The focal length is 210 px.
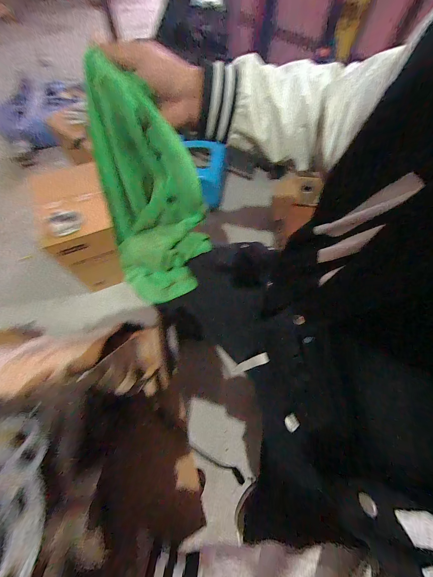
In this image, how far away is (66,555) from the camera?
142 millimetres

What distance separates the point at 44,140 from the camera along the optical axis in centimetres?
131.1

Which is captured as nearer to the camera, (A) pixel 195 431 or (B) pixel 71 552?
(B) pixel 71 552

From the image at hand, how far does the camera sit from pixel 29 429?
0.172 metres

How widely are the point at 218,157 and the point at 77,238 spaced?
0.538m

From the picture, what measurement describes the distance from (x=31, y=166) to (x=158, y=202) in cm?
146.4

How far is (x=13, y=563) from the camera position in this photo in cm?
13.2

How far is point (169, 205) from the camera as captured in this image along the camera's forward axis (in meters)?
0.391

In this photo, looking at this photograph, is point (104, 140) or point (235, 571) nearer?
point (235, 571)

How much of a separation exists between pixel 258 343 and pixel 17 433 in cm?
34.9

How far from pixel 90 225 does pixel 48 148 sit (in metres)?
1.090

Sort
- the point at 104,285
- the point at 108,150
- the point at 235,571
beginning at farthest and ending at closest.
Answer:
the point at 104,285, the point at 108,150, the point at 235,571

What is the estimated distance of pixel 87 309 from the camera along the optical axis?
0.929 metres

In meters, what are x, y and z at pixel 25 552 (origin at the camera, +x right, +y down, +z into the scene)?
(-0.121, 0.167, 0.135)

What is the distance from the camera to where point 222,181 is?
360 mm

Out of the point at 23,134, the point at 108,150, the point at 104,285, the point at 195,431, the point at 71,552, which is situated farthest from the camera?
the point at 23,134

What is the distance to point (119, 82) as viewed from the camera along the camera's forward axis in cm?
24.1

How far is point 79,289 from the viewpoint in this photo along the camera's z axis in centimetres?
91.8

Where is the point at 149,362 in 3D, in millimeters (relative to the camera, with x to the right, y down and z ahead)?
(-89, 98, 283)

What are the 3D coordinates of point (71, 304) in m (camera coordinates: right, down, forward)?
(-0.617, 0.068, 0.909)

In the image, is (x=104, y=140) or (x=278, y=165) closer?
(x=104, y=140)

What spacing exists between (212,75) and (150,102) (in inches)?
3.43

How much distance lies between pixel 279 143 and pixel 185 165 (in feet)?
0.474
